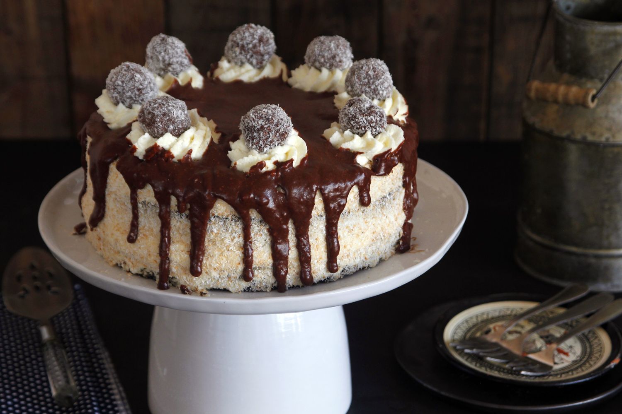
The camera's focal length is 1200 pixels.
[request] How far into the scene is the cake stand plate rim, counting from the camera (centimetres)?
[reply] 71.8 cm
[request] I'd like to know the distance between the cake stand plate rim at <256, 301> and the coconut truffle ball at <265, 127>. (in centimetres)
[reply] 10.5 cm
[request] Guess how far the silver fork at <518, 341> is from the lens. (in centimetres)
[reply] 89.4 cm
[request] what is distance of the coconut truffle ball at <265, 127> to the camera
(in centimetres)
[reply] 72.3 cm
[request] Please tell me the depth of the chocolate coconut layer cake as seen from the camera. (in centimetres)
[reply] 72.9 cm
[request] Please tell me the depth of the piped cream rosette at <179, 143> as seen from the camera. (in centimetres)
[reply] 74.4 cm
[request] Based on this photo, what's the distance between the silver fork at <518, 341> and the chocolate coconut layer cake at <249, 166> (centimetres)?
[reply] 28.3 cm
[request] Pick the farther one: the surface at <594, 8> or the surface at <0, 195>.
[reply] The surface at <0, 195>
